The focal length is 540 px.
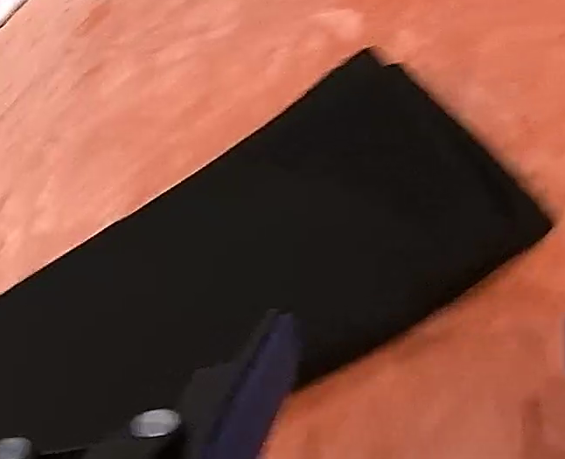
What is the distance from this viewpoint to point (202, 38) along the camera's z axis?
0.403m

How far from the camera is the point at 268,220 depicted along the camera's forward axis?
0.825 feet

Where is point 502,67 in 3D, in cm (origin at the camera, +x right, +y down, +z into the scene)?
(10.2, -7.7, 23.1)

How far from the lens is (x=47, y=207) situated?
0.407 meters

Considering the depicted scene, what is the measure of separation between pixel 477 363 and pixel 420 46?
0.172 m

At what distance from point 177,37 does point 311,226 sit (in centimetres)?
27.0

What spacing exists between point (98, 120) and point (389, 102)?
0.921 feet

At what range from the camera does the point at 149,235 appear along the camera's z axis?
0.980ft

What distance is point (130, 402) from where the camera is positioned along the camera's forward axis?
9.82 inches

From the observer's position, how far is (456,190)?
0.661ft

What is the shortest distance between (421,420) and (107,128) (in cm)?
33.2

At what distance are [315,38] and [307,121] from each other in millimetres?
83

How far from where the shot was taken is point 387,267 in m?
0.205

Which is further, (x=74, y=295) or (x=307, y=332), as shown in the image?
(x=74, y=295)

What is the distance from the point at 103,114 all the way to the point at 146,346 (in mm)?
240

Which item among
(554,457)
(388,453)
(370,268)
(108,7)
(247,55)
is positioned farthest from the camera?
(108,7)

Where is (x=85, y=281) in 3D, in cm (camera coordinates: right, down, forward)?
(-12.3, 3.3, 31.6)

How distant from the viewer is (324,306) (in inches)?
8.39

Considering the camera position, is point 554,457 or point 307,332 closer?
point 554,457

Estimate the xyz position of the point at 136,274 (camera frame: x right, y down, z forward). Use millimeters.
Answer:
(-81, 25, 290)

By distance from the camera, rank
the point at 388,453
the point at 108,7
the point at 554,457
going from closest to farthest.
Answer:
the point at 554,457, the point at 388,453, the point at 108,7

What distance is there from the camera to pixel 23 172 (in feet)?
1.554

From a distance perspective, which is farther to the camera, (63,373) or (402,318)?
(63,373)
